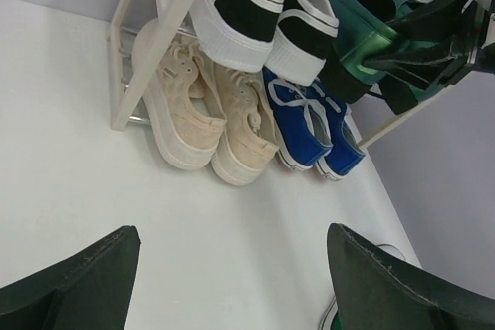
fingers to the black-and-white sneaker at (236, 9) forward along the tool axis: 11.3 inches.
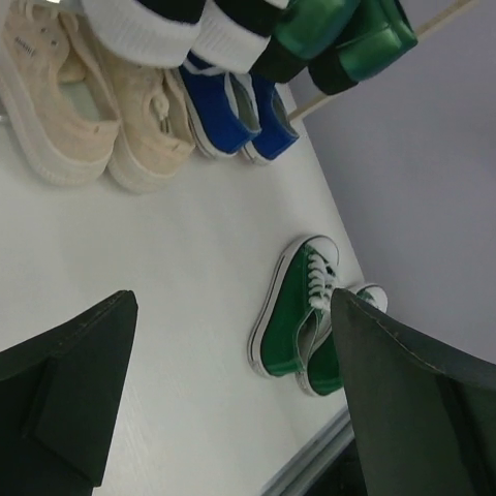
fingers to the green dress shoe at (379, 35) forward along the tool axis: 13.4 inches.
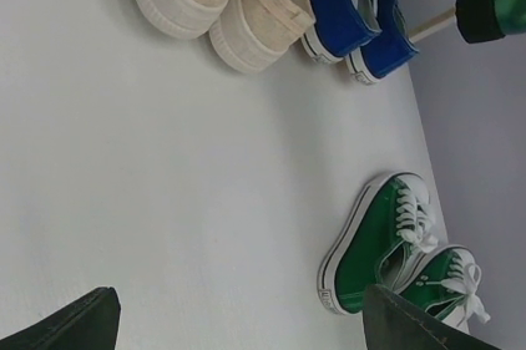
fingers to the sneaker at (383, 242) forward along the tool axis: 10.9 inches.
